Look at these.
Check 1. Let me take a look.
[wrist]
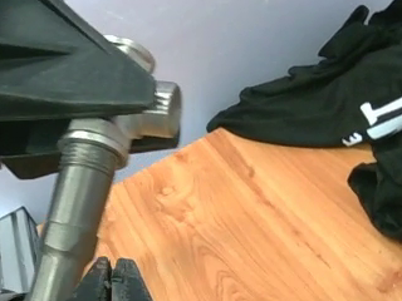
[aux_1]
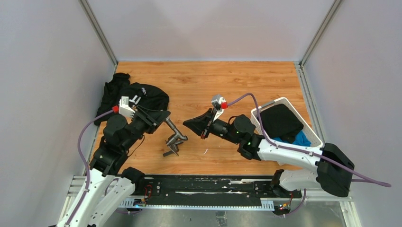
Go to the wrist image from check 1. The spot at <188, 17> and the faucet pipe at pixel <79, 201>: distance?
about 20.9 inches

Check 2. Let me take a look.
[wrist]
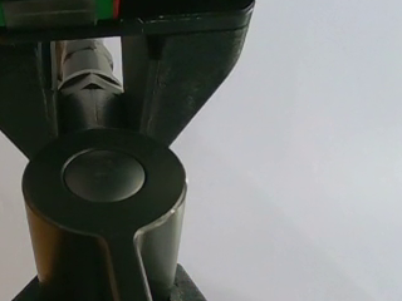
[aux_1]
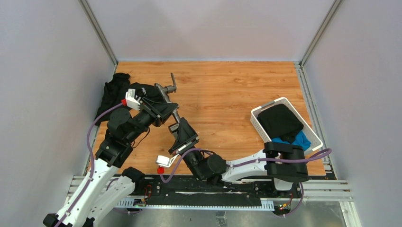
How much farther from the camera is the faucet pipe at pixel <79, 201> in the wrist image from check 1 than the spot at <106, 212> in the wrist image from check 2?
3.2 inches

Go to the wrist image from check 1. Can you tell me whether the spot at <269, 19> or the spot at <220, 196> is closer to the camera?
the spot at <220, 196>

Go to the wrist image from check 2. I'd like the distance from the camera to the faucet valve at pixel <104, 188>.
about 3.8 inches

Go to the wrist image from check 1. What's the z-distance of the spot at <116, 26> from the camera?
about 25.5 inches

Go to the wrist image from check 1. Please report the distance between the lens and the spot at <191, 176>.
about 25.5 inches

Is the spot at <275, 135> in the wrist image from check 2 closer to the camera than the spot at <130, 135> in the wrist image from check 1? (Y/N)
N

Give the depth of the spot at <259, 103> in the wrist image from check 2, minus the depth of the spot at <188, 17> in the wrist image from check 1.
4.1 inches

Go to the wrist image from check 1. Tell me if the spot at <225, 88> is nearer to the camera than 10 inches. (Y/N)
N

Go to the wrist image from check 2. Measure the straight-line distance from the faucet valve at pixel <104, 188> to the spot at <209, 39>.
about 1.9 inches

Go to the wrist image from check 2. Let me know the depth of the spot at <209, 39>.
about 5.1 inches

